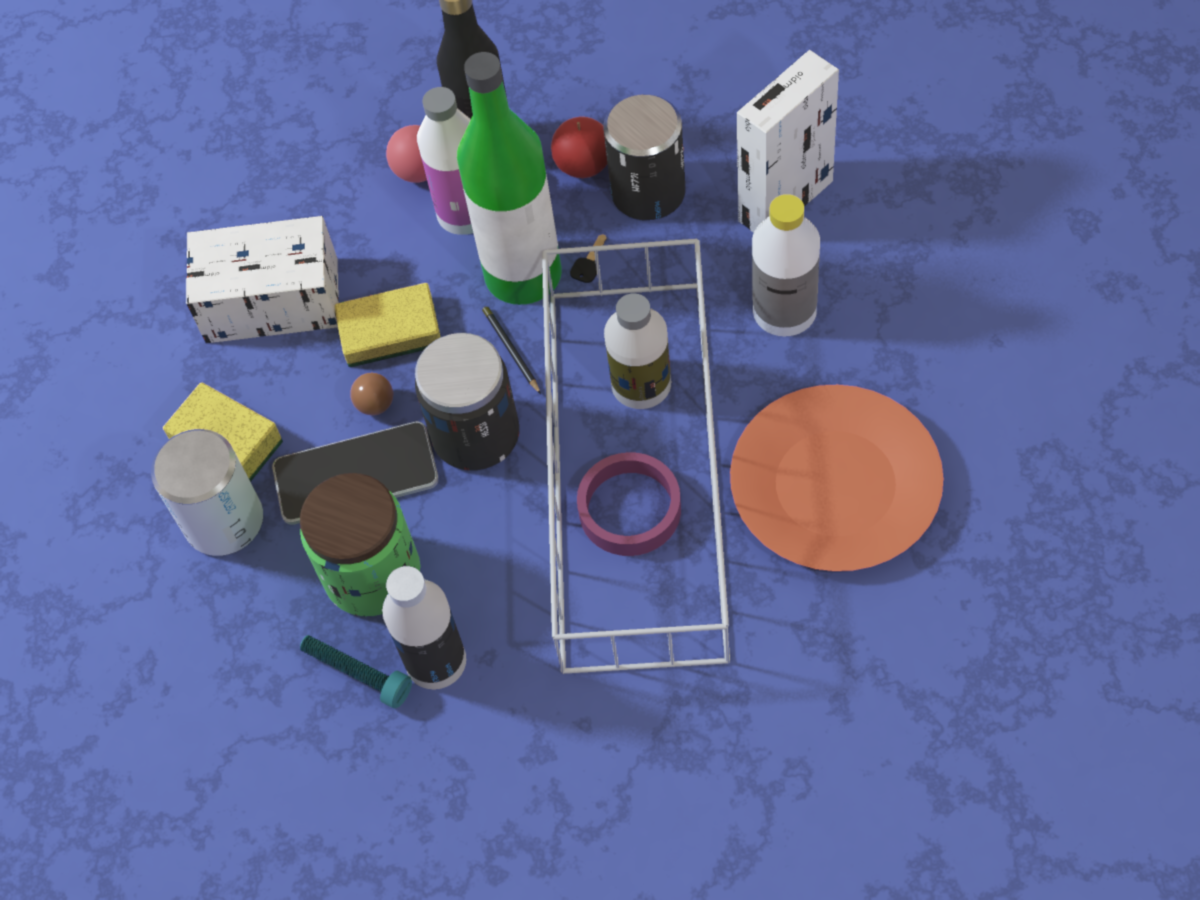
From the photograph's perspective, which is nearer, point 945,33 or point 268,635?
point 268,635

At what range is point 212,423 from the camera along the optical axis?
5.574 feet

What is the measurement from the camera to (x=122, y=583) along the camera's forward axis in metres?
1.664

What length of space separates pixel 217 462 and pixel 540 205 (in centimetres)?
36.9

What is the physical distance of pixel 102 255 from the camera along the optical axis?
6.054ft

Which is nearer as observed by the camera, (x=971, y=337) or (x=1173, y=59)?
(x=971, y=337)

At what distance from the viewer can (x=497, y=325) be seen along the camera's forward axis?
175.9cm

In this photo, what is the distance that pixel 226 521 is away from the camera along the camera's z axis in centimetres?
161.8

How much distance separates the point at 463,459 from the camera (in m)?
1.669

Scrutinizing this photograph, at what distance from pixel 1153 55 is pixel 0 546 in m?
1.225

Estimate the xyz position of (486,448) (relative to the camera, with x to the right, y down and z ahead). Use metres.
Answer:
(-0.102, -0.001, 1.656)

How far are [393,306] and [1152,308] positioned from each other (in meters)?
0.713

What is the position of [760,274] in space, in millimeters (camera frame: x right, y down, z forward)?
(145, -159, 1669)

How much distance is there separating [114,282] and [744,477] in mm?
664

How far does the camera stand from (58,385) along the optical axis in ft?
5.818

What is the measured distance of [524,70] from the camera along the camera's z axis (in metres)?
1.921
